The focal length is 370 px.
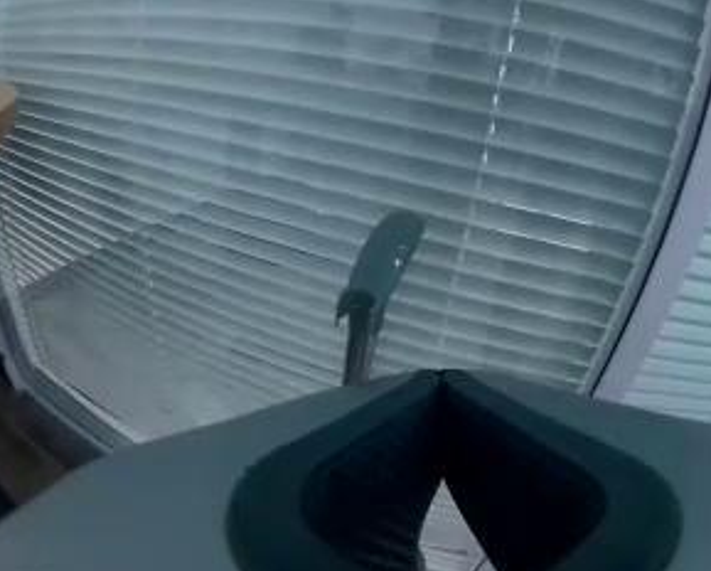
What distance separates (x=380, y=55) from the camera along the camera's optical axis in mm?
246

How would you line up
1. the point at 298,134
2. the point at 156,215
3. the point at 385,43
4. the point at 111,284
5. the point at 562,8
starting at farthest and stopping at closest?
the point at 111,284 → the point at 156,215 → the point at 298,134 → the point at 385,43 → the point at 562,8

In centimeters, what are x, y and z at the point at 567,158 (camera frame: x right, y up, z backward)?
(15.6, 9.0, -23.3)

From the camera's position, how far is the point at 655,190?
21.8 cm

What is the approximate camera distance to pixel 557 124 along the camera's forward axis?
0.224 meters

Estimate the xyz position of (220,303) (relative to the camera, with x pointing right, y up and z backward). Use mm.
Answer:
(-149, -23, -424)

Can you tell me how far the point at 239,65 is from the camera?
28.9 cm

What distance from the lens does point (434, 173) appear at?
0.275 m

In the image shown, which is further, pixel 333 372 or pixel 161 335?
pixel 161 335

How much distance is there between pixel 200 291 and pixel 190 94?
0.692ft

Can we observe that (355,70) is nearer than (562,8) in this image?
No

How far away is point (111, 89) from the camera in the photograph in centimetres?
35.1

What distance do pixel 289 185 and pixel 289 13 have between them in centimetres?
14.7

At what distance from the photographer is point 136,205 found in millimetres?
407

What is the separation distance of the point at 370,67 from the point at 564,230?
0.664 ft

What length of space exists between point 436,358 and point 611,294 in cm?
17.1

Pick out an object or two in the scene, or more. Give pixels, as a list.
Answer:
- dustpan (380, 259)

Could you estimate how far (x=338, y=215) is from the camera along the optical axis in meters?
0.322
